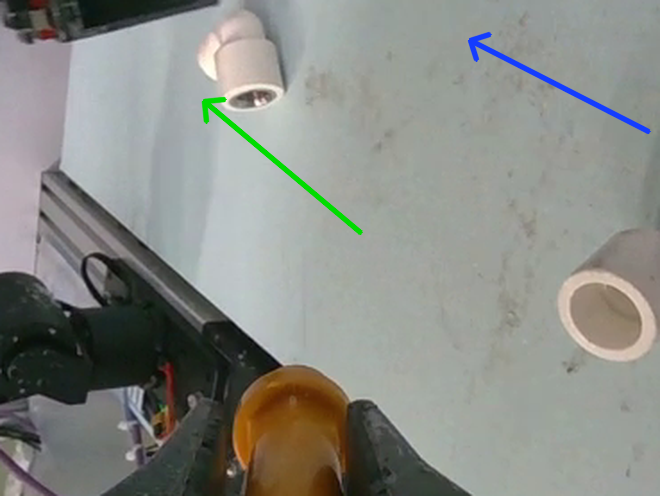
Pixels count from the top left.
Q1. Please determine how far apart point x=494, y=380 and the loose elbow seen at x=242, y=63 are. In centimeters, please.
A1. 23.3

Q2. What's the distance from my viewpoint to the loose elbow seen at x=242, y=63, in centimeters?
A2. 45.1

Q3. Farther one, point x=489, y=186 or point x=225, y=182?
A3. point x=225, y=182

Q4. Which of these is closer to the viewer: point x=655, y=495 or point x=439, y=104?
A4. point x=655, y=495

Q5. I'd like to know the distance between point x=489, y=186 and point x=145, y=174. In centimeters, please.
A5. 34.9

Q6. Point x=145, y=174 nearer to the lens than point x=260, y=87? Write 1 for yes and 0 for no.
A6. 0

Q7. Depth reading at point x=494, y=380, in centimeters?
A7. 34.1

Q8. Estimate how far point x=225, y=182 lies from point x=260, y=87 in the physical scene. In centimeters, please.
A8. 8.5

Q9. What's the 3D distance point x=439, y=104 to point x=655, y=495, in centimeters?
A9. 19.1

